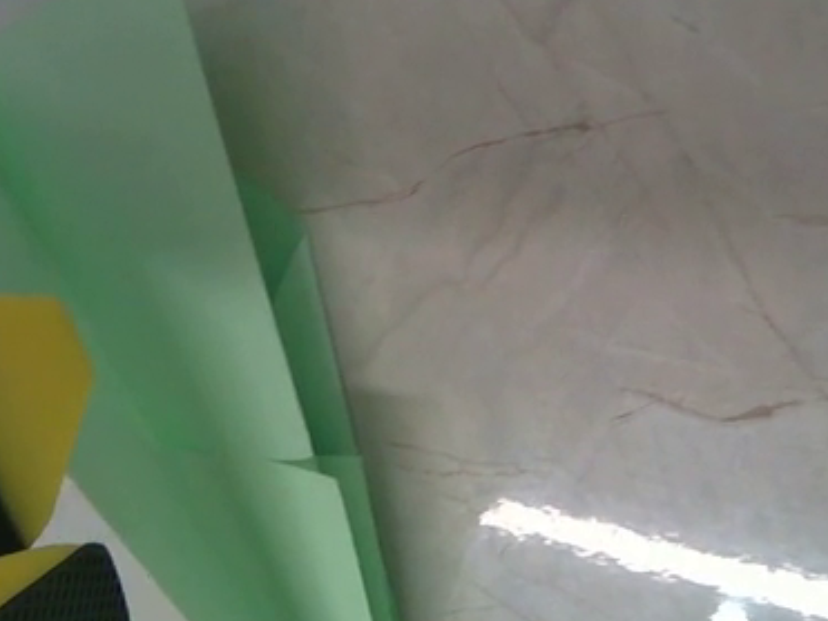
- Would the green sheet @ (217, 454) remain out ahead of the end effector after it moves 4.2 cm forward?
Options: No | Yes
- Yes
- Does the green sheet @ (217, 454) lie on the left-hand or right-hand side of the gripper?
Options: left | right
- left
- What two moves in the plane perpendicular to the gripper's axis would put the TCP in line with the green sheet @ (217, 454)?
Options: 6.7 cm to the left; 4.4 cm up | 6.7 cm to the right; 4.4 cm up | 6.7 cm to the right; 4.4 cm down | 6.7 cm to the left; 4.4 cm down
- 6.7 cm to the left; 4.4 cm down
